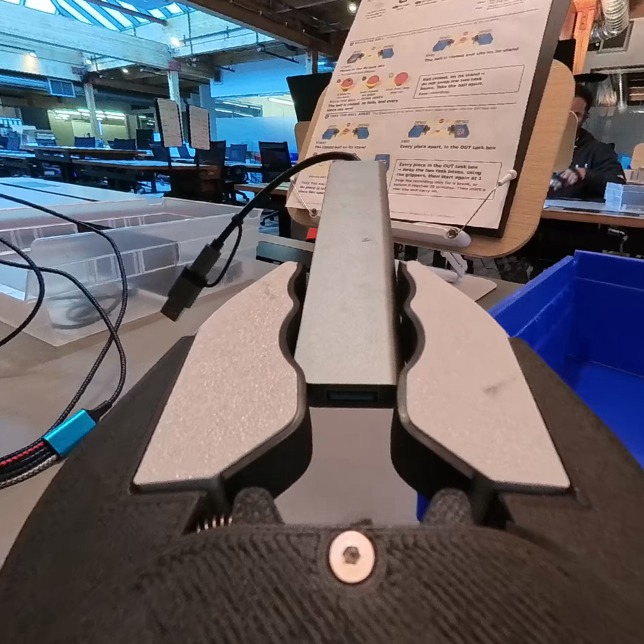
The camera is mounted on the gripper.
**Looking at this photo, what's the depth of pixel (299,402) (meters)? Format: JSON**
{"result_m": 0.078}

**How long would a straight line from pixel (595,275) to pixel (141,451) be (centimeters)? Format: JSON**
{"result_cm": 38.5}

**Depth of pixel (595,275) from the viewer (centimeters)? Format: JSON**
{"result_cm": 32.7}

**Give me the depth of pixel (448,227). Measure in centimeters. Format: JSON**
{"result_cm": 39.8}

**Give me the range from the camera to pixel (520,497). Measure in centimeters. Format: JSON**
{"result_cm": 6.1}

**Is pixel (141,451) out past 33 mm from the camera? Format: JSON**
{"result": true}

